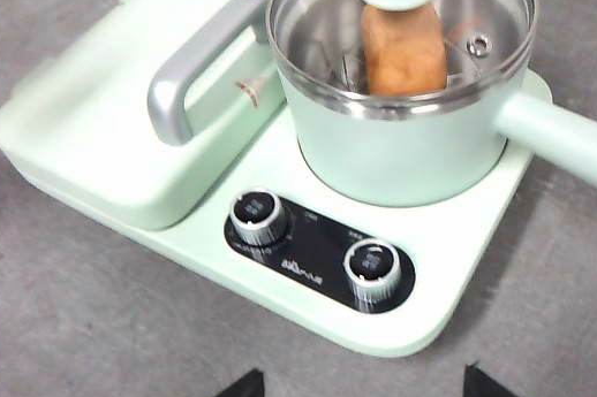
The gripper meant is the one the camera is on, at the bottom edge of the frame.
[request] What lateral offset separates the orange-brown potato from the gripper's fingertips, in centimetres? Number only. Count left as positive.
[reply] -2.5
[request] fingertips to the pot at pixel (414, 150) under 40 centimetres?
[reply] Yes
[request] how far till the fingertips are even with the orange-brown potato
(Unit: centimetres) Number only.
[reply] 22.5
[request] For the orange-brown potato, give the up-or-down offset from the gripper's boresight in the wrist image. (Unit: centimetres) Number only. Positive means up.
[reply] 8.2
